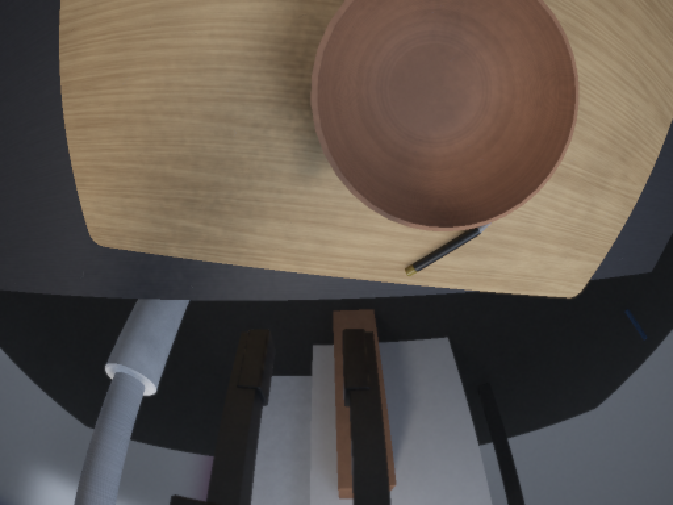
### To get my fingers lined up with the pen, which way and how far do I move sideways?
10.6 centimeters right

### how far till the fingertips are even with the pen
roughly 11.0 centimeters

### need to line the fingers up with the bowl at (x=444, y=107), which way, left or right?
right

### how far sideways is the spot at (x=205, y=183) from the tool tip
8.3 centimeters left

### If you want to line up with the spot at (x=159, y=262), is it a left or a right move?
left

